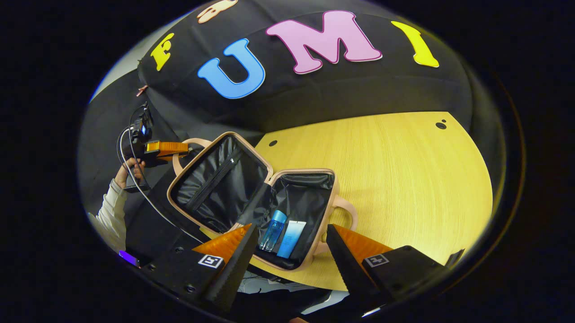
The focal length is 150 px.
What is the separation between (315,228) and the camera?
1.121ft

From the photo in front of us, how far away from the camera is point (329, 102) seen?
59.2cm

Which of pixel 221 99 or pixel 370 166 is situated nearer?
pixel 370 166

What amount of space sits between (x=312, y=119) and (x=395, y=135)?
41.9 centimetres

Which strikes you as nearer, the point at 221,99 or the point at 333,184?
the point at 333,184

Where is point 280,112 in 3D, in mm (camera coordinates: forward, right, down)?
(702, -43, -309)

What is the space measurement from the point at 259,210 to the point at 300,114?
0.548 m

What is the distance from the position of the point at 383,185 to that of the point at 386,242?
0.188 m

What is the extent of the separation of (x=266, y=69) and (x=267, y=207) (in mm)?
617

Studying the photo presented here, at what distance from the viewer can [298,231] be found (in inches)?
13.66

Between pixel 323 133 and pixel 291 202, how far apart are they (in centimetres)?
39.8

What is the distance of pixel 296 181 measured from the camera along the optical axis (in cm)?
45.9

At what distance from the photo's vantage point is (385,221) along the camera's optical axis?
0.905 ft

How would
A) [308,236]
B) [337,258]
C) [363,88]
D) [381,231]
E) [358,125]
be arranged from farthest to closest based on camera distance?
[358,125]
[363,88]
[308,236]
[381,231]
[337,258]

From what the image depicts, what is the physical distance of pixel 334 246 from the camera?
106 millimetres

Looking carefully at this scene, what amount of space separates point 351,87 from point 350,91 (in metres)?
0.027

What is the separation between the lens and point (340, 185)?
0.421 m

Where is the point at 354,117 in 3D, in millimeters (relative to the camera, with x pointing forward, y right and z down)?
(627, 329, -268)

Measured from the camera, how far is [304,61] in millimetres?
424

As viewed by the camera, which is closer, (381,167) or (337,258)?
(337,258)

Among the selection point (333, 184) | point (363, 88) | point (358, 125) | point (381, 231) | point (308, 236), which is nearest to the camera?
point (381, 231)

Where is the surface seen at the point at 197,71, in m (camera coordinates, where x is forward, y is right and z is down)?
(0.466, -0.464, -0.546)

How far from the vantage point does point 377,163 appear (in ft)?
1.336
